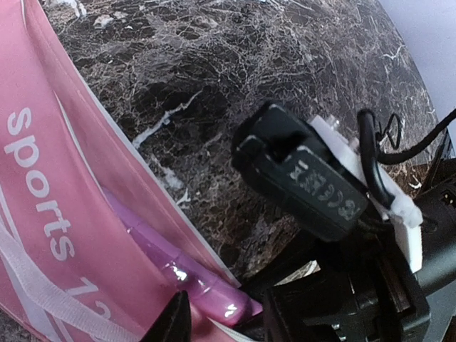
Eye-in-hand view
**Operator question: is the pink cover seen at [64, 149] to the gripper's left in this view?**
yes

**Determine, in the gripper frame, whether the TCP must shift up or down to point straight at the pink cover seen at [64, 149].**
up

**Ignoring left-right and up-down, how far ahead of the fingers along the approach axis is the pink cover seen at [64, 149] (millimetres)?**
39mm

